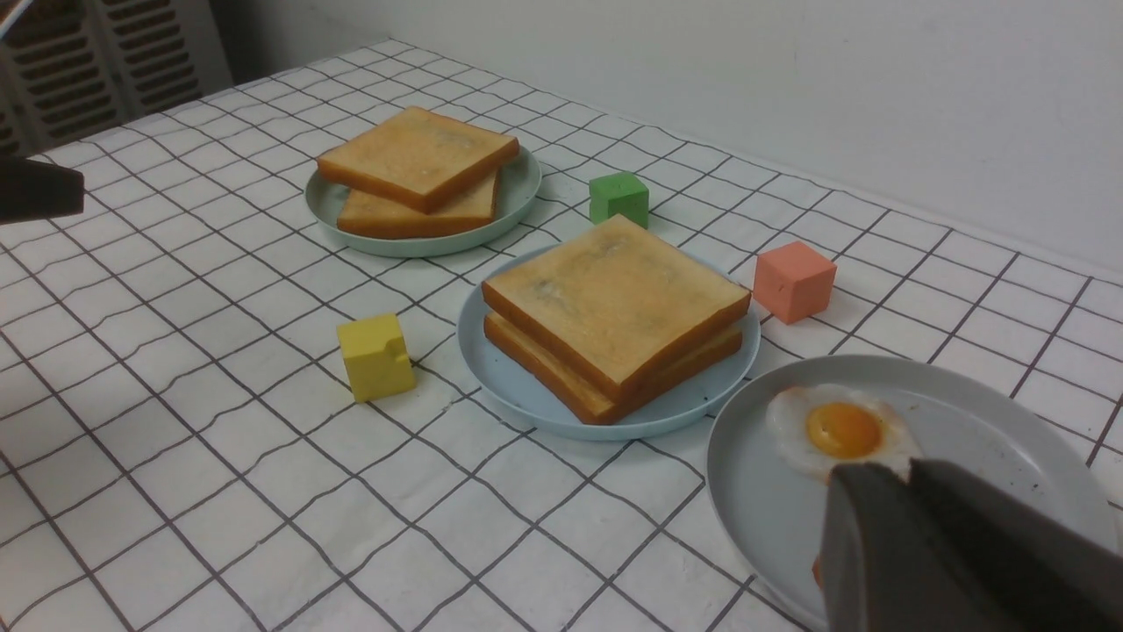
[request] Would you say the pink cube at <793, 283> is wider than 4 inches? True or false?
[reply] false
